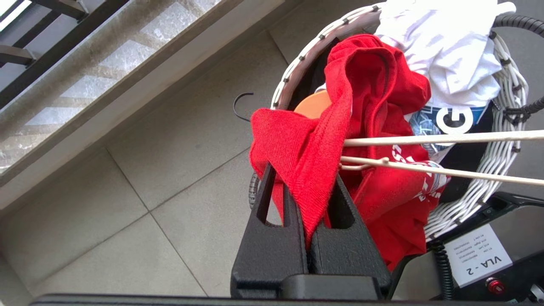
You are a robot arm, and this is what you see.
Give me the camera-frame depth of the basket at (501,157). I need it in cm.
Roughly 40.6 centimeters from the viewpoint.

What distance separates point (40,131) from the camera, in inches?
It's roughly 22.3 inches from the lens.

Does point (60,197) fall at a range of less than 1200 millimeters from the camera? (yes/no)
yes

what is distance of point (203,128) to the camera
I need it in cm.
It's about 80.9 centimeters away.

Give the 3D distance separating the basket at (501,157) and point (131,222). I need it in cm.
It's about 95.6 centimeters.

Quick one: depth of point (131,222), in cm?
Roughly 89.2 centimeters from the viewpoint.

